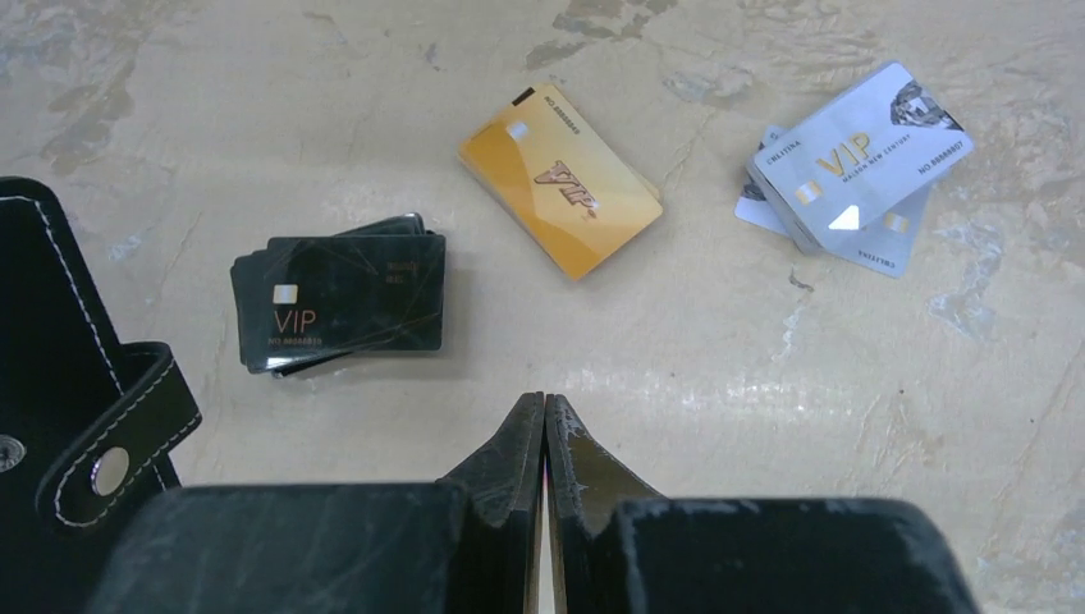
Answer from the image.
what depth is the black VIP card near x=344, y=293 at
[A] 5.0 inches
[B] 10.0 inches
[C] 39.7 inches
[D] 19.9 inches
B
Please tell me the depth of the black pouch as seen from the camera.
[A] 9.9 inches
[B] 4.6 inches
B
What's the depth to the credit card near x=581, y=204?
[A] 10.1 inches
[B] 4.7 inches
A
